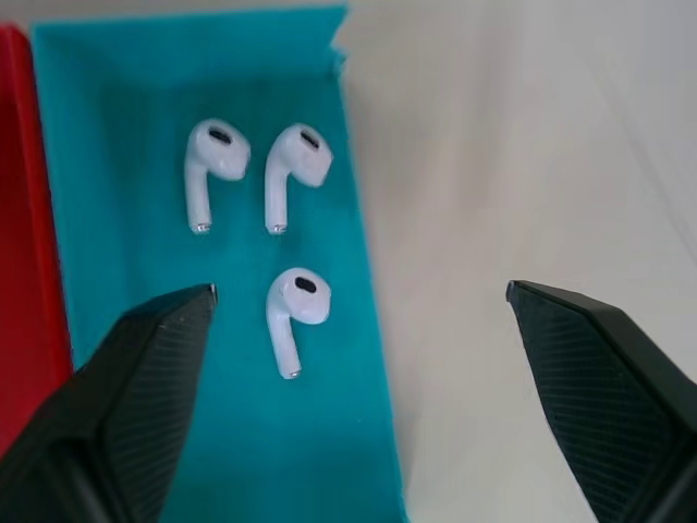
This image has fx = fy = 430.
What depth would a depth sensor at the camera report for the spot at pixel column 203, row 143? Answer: Around 15.8 centimeters.
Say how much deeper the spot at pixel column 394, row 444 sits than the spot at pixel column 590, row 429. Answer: Around 9.7 centimeters.
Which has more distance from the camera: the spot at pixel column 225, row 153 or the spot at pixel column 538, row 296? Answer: The spot at pixel column 225, row 153.
